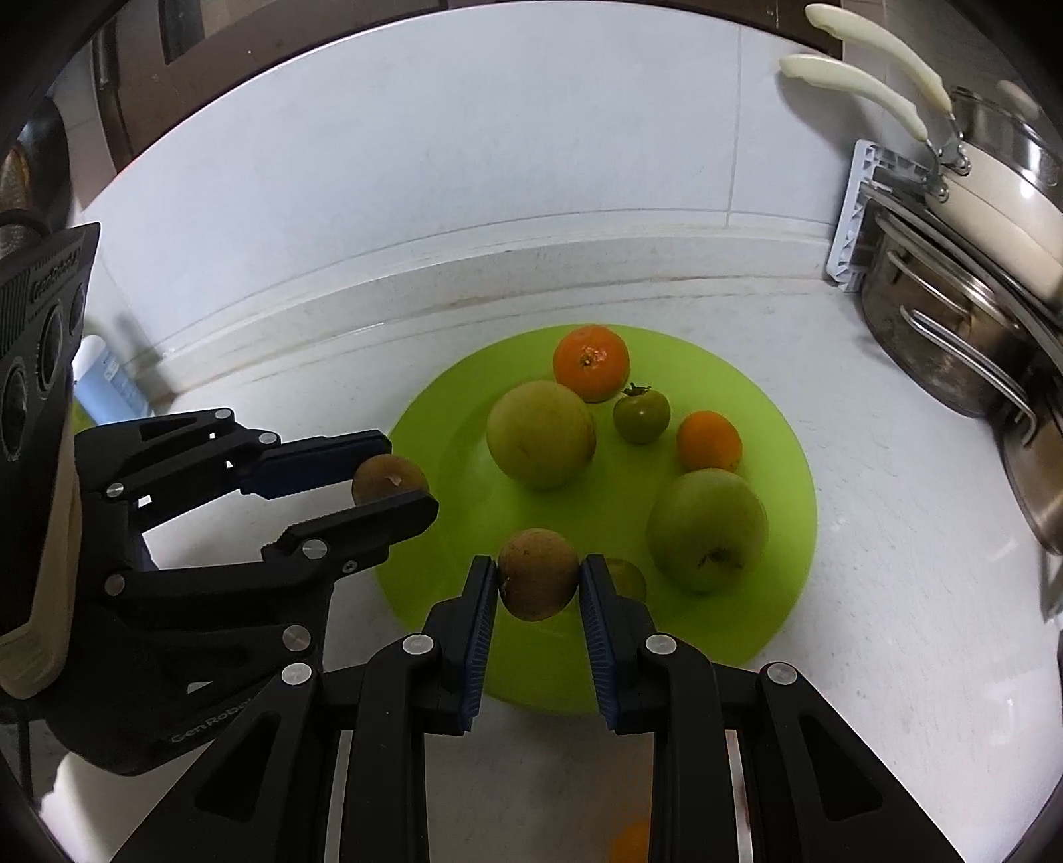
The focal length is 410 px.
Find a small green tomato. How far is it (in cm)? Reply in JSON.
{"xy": [641, 414], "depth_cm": 20.0}
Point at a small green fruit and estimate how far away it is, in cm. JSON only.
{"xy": [628, 577], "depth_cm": 14.8}
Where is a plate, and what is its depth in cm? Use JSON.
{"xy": [784, 425], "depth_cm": 19.3}
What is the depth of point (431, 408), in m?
0.227
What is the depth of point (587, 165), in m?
0.255
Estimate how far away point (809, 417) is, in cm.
22.2
